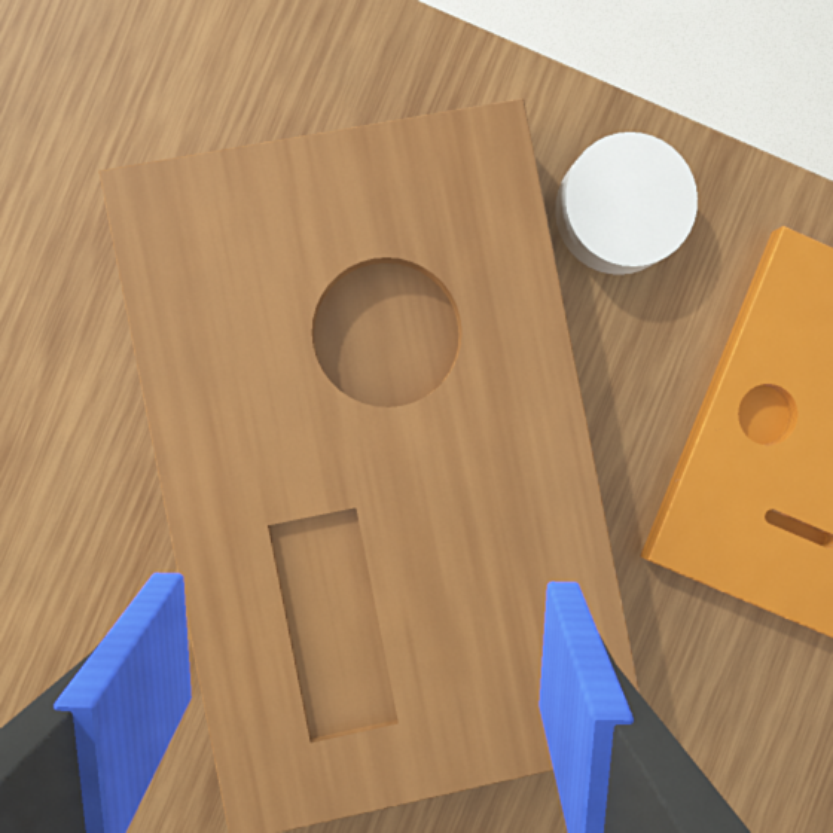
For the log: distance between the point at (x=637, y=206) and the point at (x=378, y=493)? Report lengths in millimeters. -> Roughly 133 millimetres
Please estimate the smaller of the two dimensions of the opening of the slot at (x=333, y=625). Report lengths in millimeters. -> Roughly 29 millimetres
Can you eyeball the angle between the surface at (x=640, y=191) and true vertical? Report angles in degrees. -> Roughly 90°
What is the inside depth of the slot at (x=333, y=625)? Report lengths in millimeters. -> Roughly 4 millimetres
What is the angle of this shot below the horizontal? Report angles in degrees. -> Roughly 86°
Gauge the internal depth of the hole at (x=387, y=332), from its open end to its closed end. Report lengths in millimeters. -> Roughly 9 millimetres
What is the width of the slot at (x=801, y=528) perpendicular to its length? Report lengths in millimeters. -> Roughly 5 millimetres
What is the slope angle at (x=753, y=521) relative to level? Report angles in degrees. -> Roughly 0°
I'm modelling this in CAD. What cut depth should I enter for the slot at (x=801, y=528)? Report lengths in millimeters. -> Roughly 7 millimetres
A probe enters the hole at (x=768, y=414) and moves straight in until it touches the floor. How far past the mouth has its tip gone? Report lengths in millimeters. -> Roughly 7 millimetres
